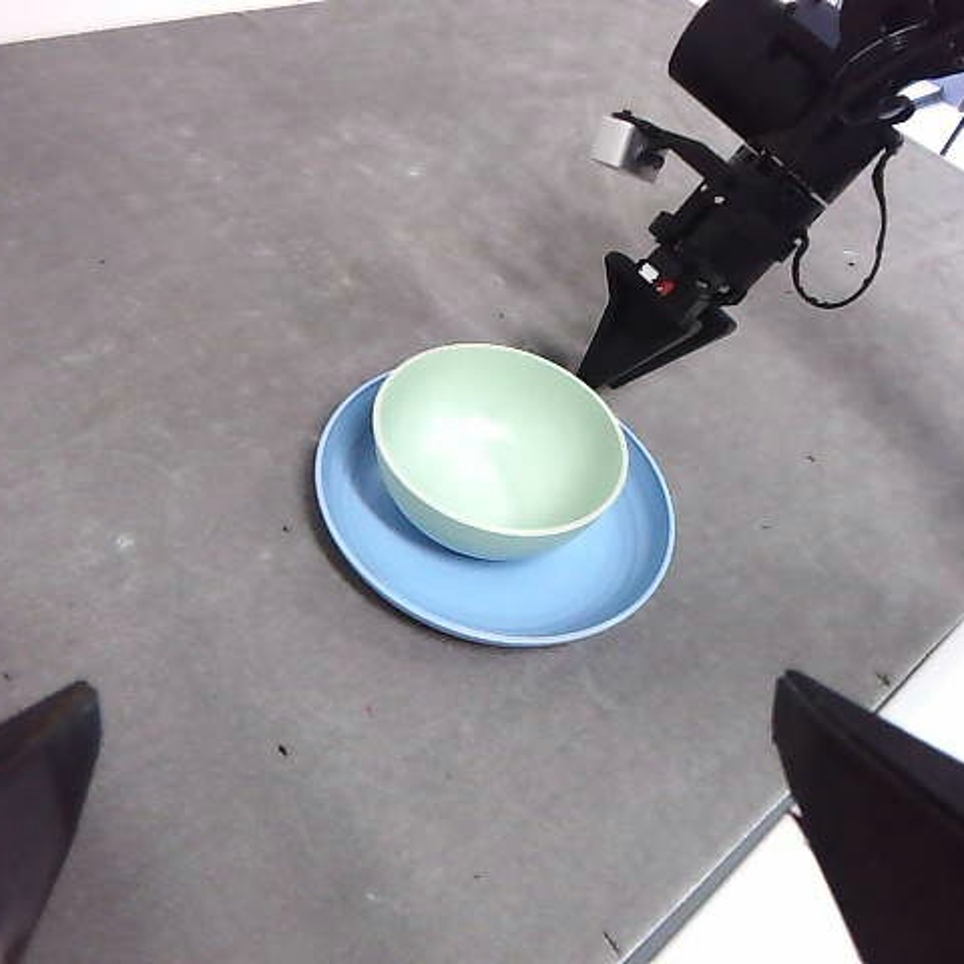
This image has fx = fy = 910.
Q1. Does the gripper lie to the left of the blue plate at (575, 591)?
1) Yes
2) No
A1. 1

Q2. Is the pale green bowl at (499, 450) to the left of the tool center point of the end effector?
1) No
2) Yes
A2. 1

